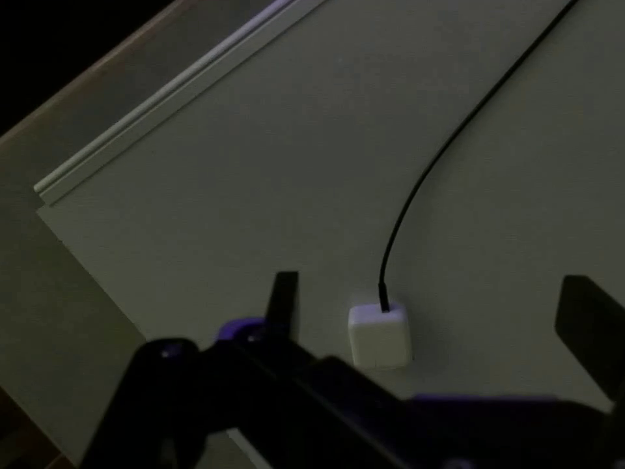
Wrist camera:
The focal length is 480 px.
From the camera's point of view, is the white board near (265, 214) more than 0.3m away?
yep
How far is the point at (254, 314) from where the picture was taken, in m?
0.389m
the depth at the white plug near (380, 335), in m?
0.351m
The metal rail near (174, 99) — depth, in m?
0.339m
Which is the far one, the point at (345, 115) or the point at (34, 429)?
the point at (34, 429)
